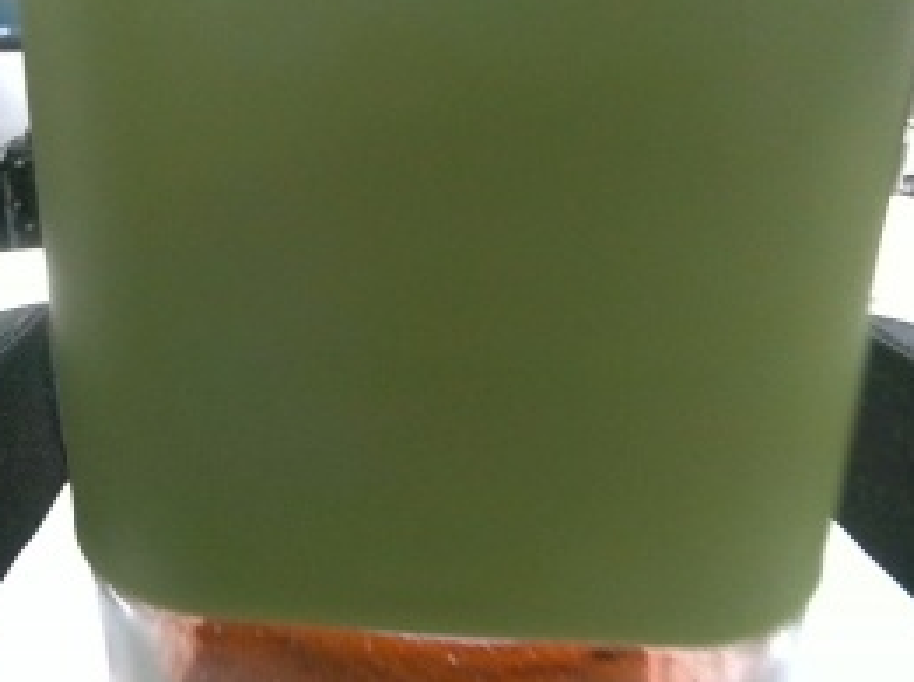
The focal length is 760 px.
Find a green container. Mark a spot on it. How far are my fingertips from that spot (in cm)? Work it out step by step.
Where the fingertips would meet: at (419, 327), depth ≈ 11.4 cm
Green container: at (471, 141), depth ≈ 4.2 cm
Ahead = object depth - fingertip depth = 4.2 - 11.4 = -7.2 cm
Right of the fingertips ≈ -0.3 cm
Down from the fingertips ≈ -1.5 cm
Total distance = √(ahead² + right² + down²) = √((-7.2)² + (-0.3)² + (-1.5)²) = 7.4 cm
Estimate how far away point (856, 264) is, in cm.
4.4
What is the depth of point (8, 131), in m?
2.94
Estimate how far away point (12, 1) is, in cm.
140.5
